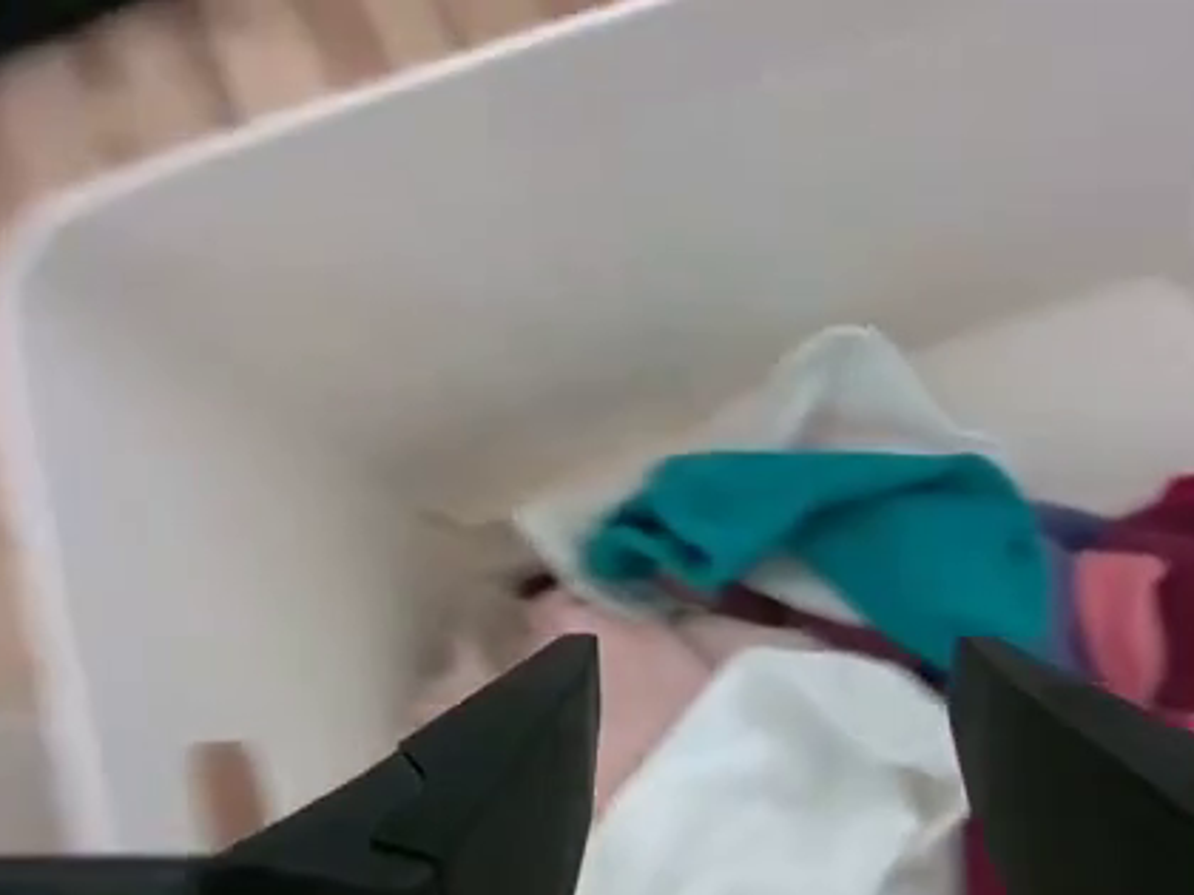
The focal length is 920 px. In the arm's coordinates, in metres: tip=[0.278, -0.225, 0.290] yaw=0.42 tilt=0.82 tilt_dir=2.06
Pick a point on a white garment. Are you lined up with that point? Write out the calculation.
White garment: at (757, 825)
Going straight down, the gripper lands at: (781, 836)
Gap right in the image ≈ -0.005 m
Gap up in the image ≈ 0.003 m
Image right, in the arm's axes = (cos(yaw), sin(yaw)) = (cos(0.42), sin(0.42)) = (0.913, 0.408)
Image up, in the arm's axes = (-sin(yaw), cos(yaw)) = (-0.408, 0.913)
Move = gap right × image right + gap up × image up = -0.005 × (0.913, 0.408) + 0.003 × (-0.408, 0.913) = (-0.006, 0.001) m
New position = tip + move = (0.278, -0.225) + (-0.006, 0.001) = (0.272, -0.224) m
Length of the move = √((-0.006)² + 0.001²) = 0.006 m
Lined up (within 0.02 m)? 0.006 < 0.02, so yes
